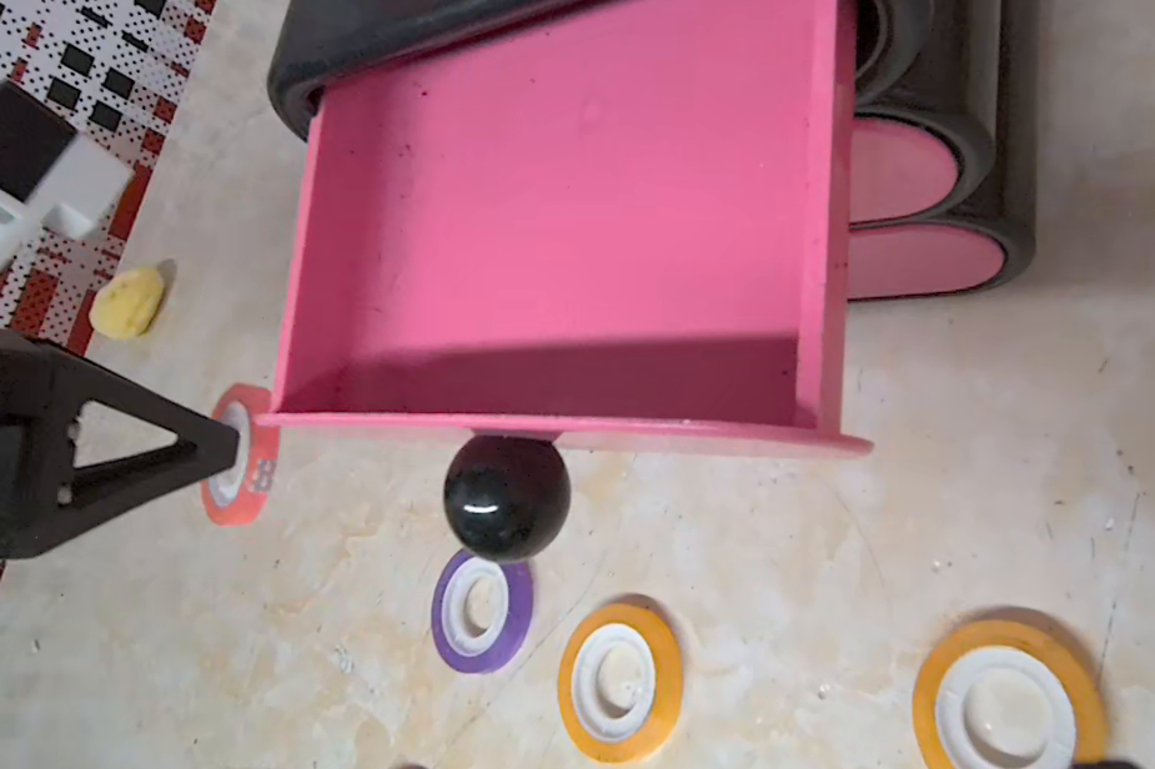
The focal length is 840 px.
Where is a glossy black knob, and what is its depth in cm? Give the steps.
Location: (502, 497)
Edge pixels: (443, 499), (570, 499)
Size in pixels = 570 − 443 = 127 px
Actual size ≈ 3.0 cm
Distance from the camera = focal length × actual size ÷ size in pixels = 840 × 3.0 ÷ 127 = 19.8 cm
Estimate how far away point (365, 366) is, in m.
0.265
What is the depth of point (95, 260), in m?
0.734
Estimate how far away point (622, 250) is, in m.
0.224
